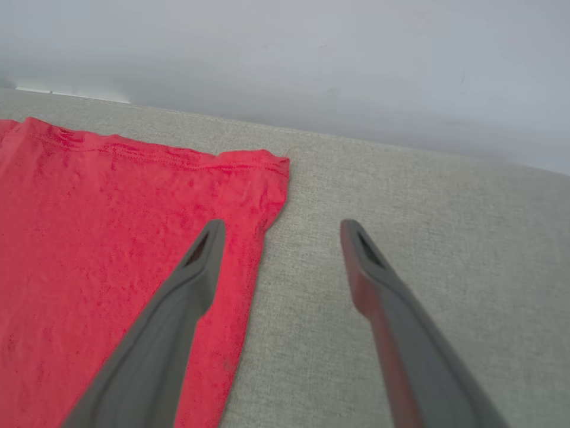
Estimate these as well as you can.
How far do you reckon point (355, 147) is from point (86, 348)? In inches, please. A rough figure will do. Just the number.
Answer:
11
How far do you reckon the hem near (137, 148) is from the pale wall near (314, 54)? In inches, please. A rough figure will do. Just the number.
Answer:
9
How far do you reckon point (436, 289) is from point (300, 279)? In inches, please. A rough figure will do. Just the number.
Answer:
4
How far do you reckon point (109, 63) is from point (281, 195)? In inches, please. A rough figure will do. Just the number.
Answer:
16
